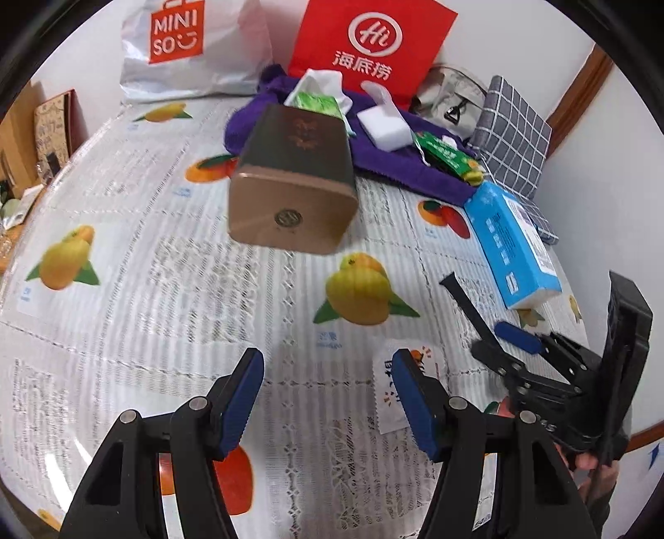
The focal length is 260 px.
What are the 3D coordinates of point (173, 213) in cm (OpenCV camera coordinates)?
(-12.3, -6.0, 17.1)

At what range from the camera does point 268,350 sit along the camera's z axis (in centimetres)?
14.7

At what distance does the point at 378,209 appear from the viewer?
0.243m

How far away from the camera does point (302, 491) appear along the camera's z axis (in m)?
0.111

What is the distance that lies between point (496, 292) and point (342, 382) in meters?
0.214

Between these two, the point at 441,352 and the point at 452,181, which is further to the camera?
the point at 452,181

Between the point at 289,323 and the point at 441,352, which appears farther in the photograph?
the point at 441,352

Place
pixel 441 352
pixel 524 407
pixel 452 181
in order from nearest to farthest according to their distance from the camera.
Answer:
pixel 524 407, pixel 441 352, pixel 452 181

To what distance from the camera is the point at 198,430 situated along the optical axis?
6.1cm

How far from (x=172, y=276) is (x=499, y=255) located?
323mm

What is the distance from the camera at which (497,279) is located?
0.253m

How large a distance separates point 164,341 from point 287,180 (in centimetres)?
12.0

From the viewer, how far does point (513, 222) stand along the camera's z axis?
0.232m

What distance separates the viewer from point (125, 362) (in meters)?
0.112

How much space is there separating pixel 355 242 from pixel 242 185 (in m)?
0.109

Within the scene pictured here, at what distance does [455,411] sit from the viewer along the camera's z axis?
0.225 ft

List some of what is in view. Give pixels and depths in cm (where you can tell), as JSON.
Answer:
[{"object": "bed cover", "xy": [137, 257], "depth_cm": 14.5}, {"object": "white wall", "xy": [490, 37]}]

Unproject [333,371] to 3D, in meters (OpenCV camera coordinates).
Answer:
(0.003, 0.052, 0.153)
